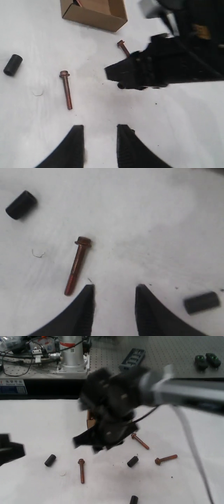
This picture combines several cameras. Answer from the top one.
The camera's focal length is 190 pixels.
Q: Next: overall length of the sleeve @ column 13, row 65. Give it in centimetres.
A: approx. 3.9cm
Q: Camera-to-bolt @ column 66, row 90 range (centimetres)?
A: approx. 36.5cm
Q: Can you tell me which is farther away, the sleeve @ column 13, row 65 or the box @ column 93, row 11?
A: the box
